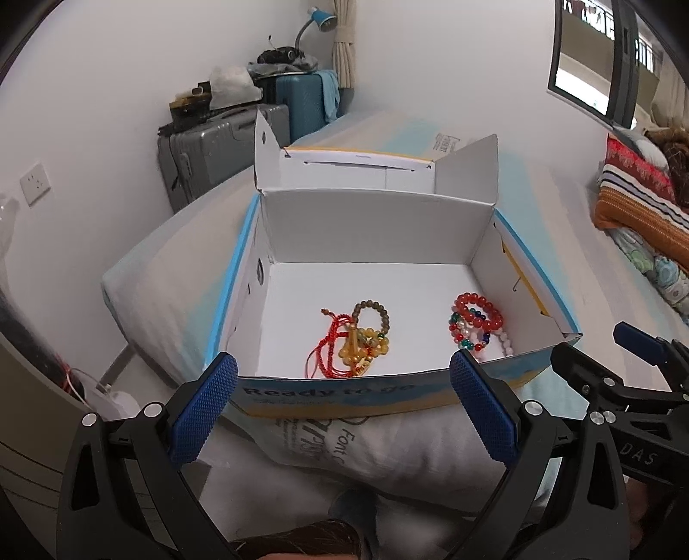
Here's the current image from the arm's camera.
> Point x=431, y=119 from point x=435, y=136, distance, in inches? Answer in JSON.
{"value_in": 8.7}
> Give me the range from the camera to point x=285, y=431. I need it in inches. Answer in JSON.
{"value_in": 10.4}
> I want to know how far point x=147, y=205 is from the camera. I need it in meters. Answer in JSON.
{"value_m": 0.697}
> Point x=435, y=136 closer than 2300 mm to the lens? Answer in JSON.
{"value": true}
